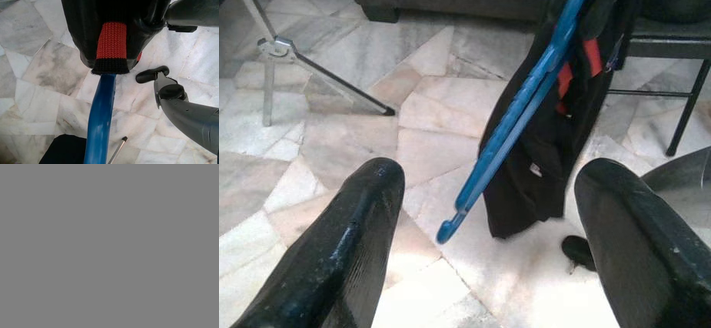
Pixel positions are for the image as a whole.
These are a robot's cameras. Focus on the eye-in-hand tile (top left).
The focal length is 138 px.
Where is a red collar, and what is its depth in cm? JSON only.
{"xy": [111, 46], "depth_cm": 5.7}
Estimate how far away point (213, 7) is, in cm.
26.4
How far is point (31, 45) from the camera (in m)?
0.782
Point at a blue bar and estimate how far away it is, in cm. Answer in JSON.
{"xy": [99, 123], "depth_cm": 6.7}
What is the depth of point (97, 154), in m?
0.071
